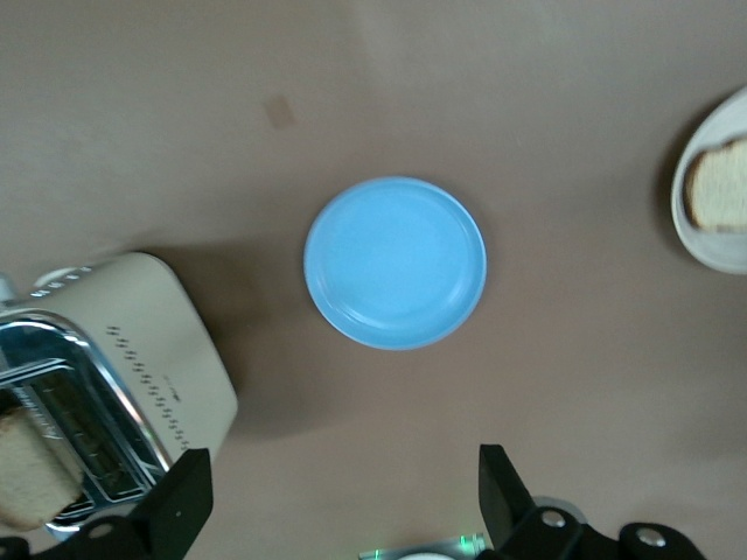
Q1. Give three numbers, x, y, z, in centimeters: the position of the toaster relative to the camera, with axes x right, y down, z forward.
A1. [-22.4, 6.2, 37.8]

